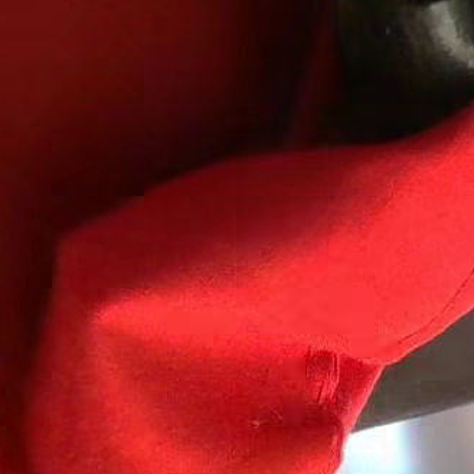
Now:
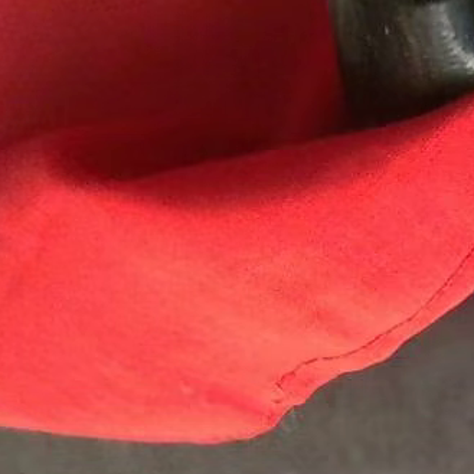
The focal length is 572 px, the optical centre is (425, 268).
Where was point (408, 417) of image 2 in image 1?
hidden
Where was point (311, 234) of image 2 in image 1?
moved
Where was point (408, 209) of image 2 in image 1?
moved
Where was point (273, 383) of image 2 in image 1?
moved
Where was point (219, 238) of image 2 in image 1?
moved
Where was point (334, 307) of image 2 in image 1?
moved
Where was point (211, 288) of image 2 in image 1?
moved
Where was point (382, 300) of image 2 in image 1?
moved
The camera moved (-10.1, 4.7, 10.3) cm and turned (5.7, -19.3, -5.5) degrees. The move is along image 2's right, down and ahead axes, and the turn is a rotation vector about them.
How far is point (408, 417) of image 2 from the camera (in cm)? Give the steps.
Same point in image 1: hidden, so can't triangulate
Depth: about 50.9 cm
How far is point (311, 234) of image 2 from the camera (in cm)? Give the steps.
Same point in image 1: it moved, so can't triangulate
Depth: about 6.2 cm
